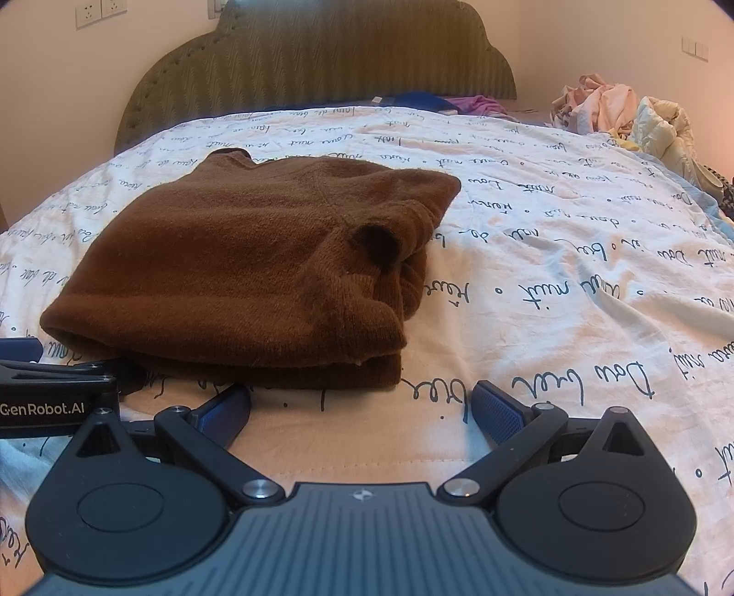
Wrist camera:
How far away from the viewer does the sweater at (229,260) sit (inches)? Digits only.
6.3
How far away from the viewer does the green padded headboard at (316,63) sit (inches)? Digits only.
38.9
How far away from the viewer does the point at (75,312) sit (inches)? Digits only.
5.3
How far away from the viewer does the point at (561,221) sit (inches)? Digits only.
10.0
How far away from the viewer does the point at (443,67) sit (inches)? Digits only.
51.5
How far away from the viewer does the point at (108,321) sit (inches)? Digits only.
5.2
